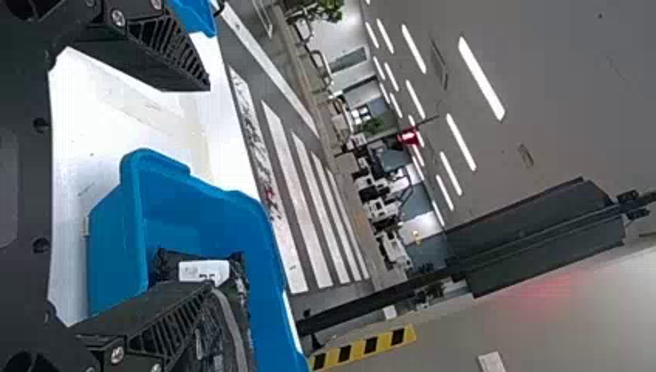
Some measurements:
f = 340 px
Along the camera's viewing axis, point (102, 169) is 32.2 cm out.
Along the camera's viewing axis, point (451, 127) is 646.0 cm out.
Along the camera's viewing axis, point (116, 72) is 40.3 cm out.
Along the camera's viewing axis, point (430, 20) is 536.5 cm out.
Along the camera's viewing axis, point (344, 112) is 799.5 cm out.
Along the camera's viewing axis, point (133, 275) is 22.3 cm out.
